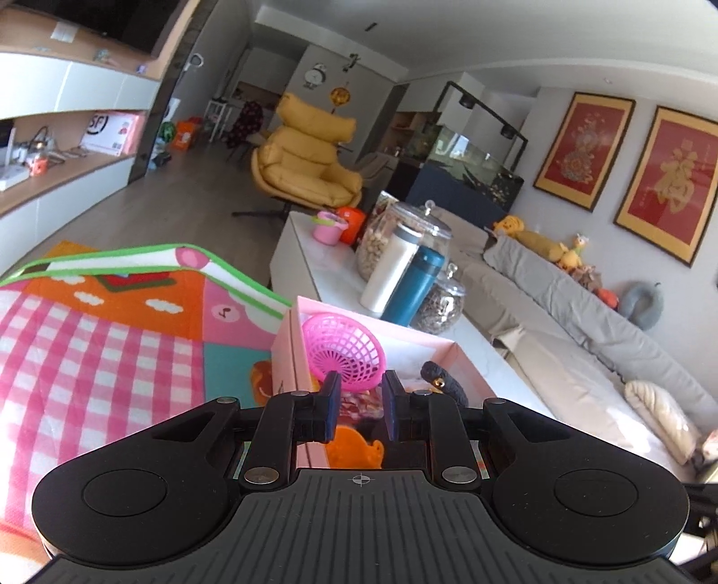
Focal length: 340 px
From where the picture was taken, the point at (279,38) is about 4.4m away.
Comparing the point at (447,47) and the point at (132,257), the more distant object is the point at (447,47).
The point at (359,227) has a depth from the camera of 1.2m.
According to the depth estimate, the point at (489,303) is 1.6m from the camera.
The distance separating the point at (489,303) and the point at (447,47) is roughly 3.5m.
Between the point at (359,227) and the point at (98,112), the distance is 1.8m.
